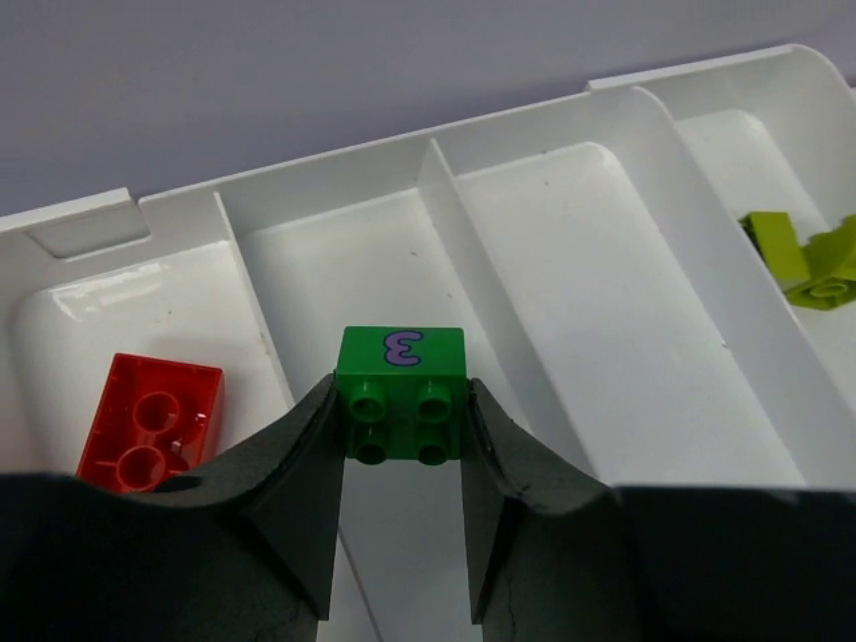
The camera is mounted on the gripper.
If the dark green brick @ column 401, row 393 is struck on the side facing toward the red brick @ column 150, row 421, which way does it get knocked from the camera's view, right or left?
right

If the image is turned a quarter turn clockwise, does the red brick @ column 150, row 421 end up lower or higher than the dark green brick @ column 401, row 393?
higher

